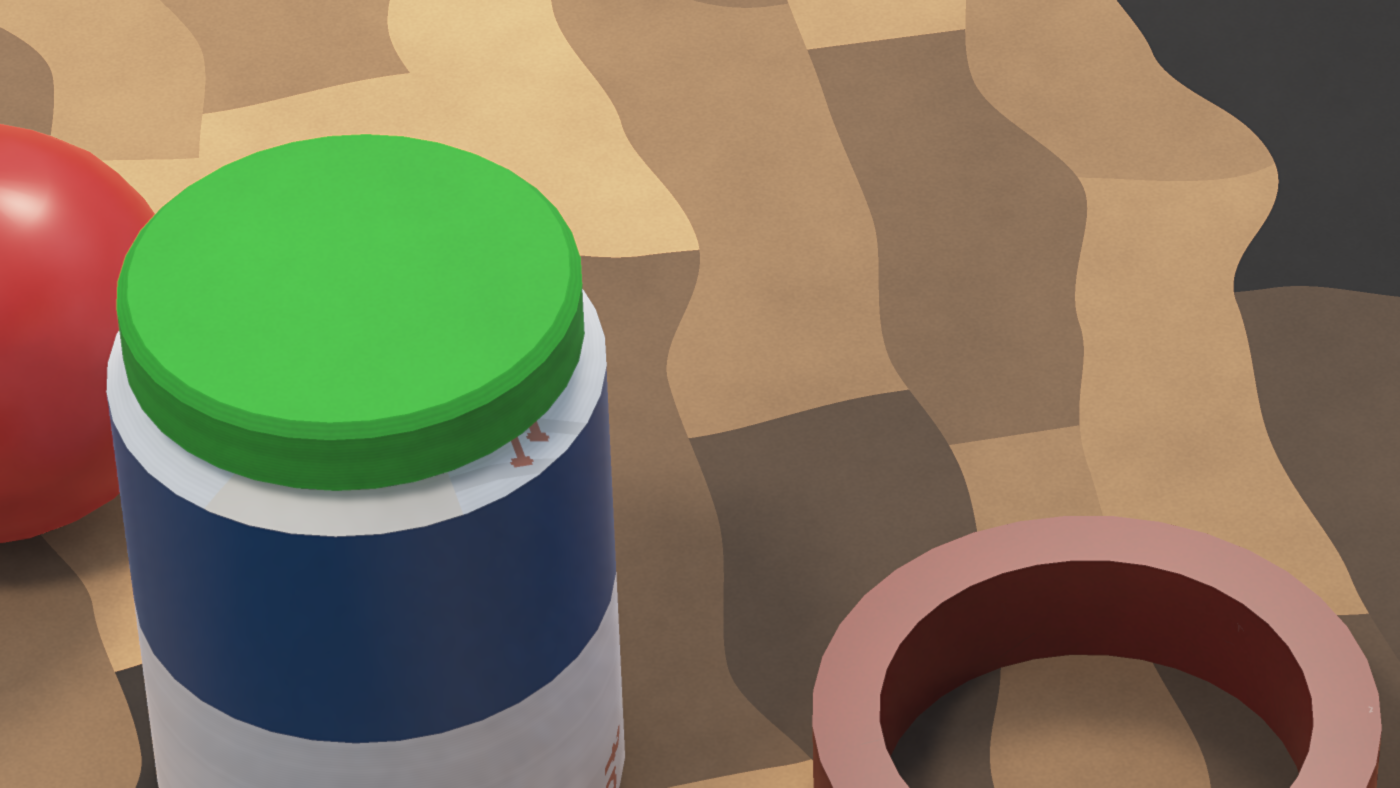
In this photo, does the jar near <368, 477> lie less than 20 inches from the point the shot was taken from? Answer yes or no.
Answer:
No
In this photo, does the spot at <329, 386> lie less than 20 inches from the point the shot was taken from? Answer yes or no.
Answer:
No
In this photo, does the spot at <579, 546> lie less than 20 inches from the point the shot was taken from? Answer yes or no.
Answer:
No
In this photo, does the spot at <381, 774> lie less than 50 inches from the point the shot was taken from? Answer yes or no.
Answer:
Yes
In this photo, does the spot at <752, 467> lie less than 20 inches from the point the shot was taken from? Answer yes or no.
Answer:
No
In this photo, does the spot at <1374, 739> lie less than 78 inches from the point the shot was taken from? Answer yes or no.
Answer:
Yes
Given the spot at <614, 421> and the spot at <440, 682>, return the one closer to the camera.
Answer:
The spot at <440, 682>
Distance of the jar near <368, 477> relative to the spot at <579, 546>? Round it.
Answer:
2 inches
